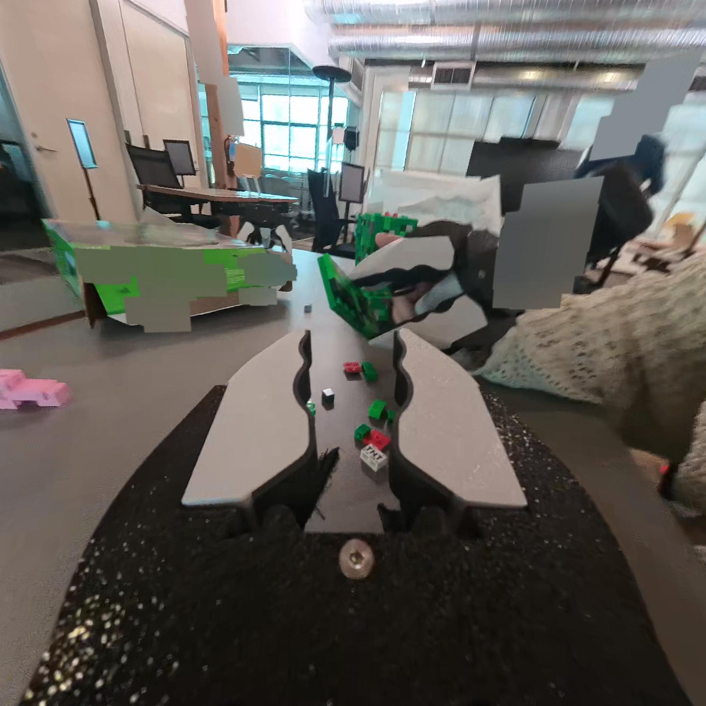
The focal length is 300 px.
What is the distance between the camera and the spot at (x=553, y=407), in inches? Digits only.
11.8
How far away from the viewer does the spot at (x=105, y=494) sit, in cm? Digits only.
16.8
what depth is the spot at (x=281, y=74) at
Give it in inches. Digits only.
186.5
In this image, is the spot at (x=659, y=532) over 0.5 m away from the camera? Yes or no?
no
